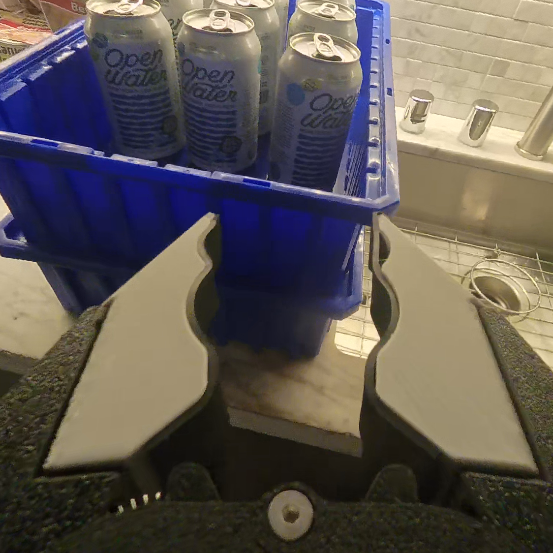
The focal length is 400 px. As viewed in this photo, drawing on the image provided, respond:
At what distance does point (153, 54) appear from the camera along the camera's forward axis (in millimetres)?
312

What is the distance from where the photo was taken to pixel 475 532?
0.050 m

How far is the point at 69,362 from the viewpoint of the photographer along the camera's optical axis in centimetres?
8.2

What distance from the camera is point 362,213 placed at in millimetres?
212

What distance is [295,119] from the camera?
0.304 meters

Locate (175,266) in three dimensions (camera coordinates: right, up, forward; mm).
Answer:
(-26, 3, 108)

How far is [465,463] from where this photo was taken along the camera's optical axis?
2.43 inches

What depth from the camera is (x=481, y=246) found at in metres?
0.735

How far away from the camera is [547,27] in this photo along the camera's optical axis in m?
0.571

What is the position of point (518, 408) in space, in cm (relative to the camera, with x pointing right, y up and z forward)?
(4.3, -2.3, 6.9)

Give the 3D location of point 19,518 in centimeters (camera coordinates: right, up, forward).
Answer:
(-3.5, -3.3, 5.8)

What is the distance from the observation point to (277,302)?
0.287m
